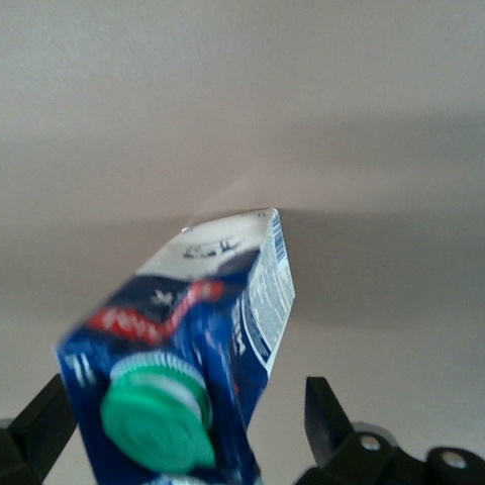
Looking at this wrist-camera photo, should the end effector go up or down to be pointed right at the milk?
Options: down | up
up
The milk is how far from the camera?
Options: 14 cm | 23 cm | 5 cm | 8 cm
14 cm
